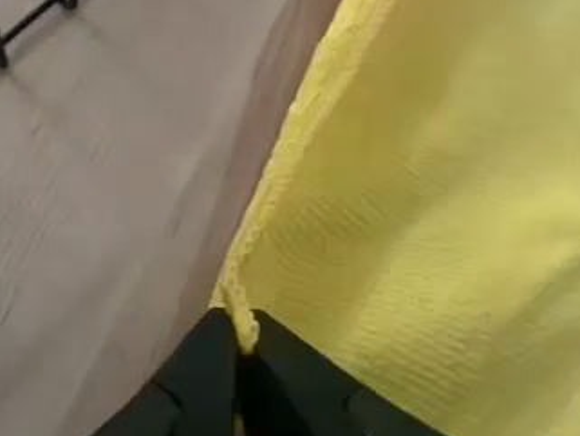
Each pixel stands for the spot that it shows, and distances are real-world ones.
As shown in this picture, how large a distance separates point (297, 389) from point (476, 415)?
74 mm

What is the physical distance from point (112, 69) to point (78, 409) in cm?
8.6

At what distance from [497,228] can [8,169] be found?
119mm

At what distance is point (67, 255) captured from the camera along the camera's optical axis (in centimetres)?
13.3

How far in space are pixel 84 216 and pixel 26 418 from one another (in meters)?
0.05

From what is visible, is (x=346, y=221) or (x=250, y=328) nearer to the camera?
(x=250, y=328)

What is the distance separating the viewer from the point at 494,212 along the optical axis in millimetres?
148

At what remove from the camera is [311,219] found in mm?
134

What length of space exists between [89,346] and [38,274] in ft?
0.07

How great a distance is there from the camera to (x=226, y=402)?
67mm

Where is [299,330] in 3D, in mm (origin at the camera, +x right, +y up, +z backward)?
(1, -24, -127)

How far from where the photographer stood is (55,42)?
14.9 cm

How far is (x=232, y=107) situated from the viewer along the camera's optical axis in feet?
0.51

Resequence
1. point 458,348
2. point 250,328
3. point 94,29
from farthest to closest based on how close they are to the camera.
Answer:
point 94,29, point 458,348, point 250,328

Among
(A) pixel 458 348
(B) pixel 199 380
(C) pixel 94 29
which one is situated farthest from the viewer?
(C) pixel 94 29

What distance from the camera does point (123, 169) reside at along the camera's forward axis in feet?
0.47

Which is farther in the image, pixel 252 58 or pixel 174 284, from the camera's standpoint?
pixel 252 58

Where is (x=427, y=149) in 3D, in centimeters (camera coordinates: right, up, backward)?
(3.2, 1.6, -14.9)

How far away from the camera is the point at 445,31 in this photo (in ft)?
0.52

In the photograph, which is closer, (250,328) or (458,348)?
(250,328)

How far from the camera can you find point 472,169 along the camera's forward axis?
151mm

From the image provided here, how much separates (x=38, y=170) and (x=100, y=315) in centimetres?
4.0

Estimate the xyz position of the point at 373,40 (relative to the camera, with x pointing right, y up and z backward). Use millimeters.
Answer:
(19, 43, -149)
